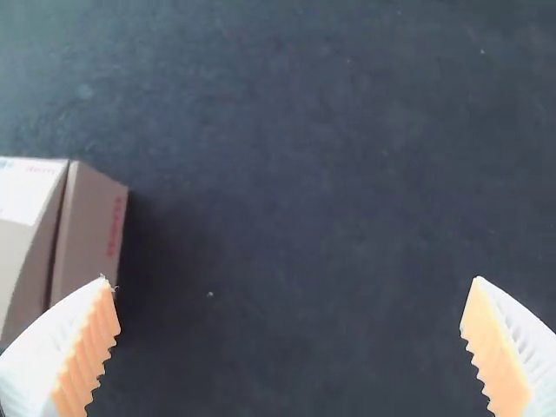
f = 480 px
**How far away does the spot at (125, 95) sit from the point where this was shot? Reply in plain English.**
It's 36.6 cm away.

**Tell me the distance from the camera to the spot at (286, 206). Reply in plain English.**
Around 34.1 cm.

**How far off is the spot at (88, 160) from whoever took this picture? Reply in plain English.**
Maybe 35.9 cm.

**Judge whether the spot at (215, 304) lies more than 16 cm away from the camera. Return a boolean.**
True

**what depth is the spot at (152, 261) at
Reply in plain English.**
34.1 cm, roughly.

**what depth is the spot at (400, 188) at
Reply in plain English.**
That's 33.8 cm.

